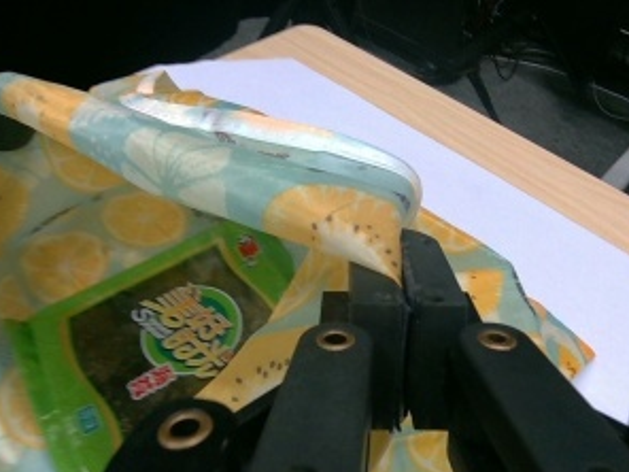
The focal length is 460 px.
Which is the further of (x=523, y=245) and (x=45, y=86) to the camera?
(x=523, y=245)

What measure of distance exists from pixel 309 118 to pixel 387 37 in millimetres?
1293

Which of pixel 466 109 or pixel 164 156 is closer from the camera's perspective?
pixel 164 156

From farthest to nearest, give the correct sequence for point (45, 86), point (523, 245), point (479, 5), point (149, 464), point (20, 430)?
point (479, 5) > point (523, 245) > point (20, 430) > point (45, 86) > point (149, 464)

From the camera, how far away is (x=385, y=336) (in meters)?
0.078

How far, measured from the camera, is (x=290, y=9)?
1392 mm

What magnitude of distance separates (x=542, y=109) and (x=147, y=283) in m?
1.633

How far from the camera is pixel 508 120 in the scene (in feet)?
4.936

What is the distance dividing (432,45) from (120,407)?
1541 mm

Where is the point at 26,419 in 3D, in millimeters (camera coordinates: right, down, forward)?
(-137, 88, 230)

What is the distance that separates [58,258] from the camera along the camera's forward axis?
0.272 m

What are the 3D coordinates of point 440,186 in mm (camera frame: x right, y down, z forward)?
(98, -39, 352)

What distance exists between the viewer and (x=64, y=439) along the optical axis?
21.5cm

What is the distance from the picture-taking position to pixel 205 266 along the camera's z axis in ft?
0.893

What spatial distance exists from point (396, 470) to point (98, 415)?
138 mm

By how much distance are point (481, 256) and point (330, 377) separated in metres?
0.202

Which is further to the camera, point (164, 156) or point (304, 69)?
point (304, 69)

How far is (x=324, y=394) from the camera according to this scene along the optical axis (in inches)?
2.35

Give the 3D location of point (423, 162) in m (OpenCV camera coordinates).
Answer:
(0.089, -0.059, 0.369)

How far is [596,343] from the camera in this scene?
0.270 metres

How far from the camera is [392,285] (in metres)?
0.086

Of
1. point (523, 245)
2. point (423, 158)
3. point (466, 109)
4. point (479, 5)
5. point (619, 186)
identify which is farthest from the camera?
point (479, 5)

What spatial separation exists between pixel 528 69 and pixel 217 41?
114.4 cm
